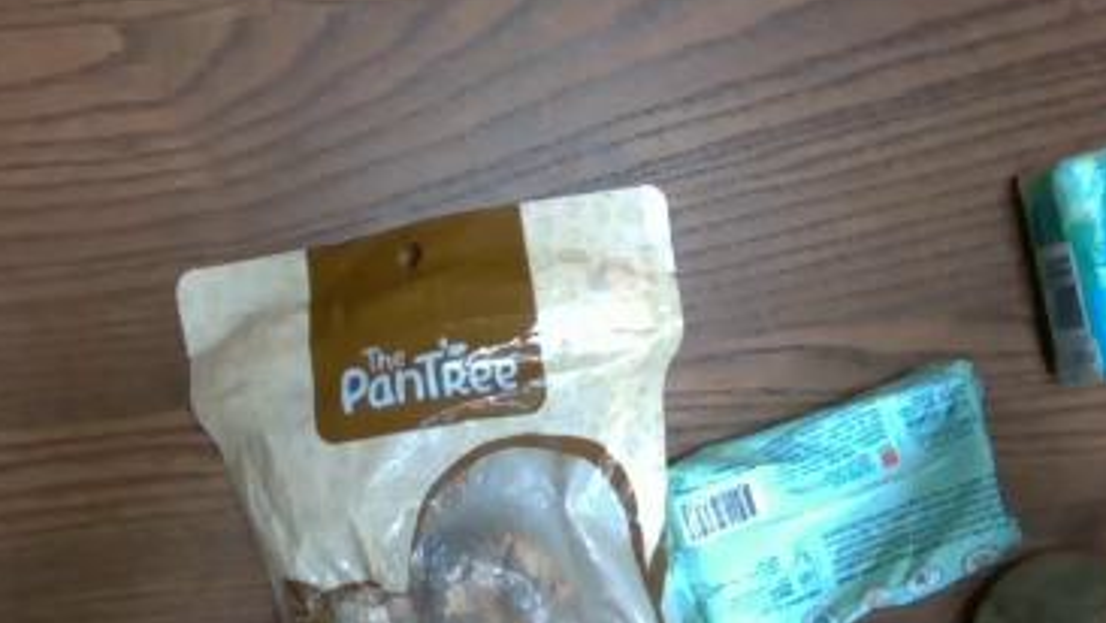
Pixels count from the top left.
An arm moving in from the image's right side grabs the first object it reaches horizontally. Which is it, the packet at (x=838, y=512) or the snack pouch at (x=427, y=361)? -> the packet
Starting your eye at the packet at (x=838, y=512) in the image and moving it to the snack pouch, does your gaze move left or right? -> left
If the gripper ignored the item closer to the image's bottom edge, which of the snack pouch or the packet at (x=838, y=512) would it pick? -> the snack pouch
